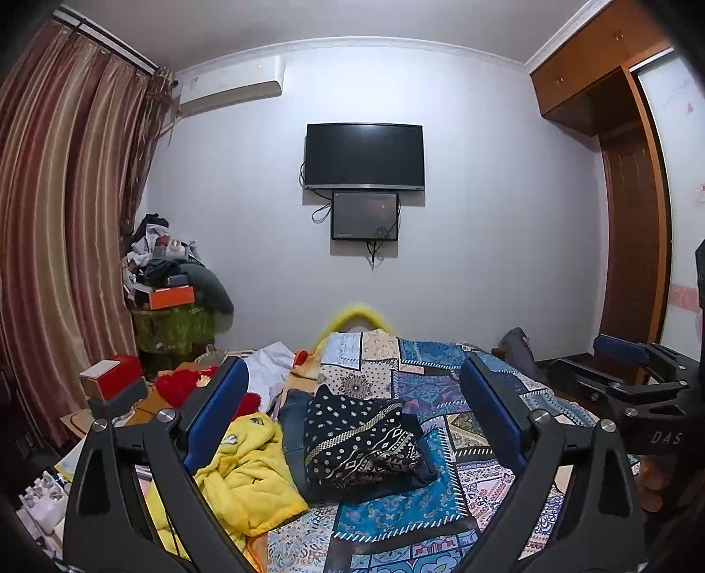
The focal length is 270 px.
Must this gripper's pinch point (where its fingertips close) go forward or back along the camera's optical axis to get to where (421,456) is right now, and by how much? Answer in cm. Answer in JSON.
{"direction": "forward", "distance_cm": 29.0}

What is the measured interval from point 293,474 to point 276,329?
1412 millimetres

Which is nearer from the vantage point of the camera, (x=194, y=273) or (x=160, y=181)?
(x=194, y=273)

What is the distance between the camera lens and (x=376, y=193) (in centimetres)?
154.6

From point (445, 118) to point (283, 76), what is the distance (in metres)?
1.190

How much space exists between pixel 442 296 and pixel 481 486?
1445mm

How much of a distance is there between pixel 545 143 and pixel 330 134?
1.658 m

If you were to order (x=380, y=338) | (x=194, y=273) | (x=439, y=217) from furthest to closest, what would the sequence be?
(x=439, y=217) → (x=194, y=273) → (x=380, y=338)

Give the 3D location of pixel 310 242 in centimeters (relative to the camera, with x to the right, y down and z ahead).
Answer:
(-26.5, -26.2, 168.1)

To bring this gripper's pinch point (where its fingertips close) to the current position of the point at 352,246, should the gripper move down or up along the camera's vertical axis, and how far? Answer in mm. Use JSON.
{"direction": "up", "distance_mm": 266}

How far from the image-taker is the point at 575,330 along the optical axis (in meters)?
1.701

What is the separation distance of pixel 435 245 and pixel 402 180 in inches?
18.13

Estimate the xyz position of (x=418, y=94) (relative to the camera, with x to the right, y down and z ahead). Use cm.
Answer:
(45.4, -131.1, 150.8)

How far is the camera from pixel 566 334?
170.7 centimetres

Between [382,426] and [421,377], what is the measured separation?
39.3 cm

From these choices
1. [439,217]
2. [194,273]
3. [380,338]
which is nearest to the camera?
[380,338]

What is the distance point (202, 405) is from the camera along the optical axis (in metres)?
0.077

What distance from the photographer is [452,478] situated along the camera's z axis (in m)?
0.357

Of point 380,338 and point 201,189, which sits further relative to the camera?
point 201,189

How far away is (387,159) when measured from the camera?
5.001ft

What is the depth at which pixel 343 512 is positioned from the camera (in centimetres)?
34.4

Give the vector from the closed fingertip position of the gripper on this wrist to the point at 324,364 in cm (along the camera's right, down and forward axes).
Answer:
(-9.0, 21.7, 68.8)

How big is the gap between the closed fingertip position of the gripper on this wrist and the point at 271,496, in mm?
425

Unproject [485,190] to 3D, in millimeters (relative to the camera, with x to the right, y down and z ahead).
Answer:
(889, -626, 1588)

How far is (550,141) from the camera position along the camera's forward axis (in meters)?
1.501

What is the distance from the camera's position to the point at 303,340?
1.770 metres

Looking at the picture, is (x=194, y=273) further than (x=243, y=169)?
No
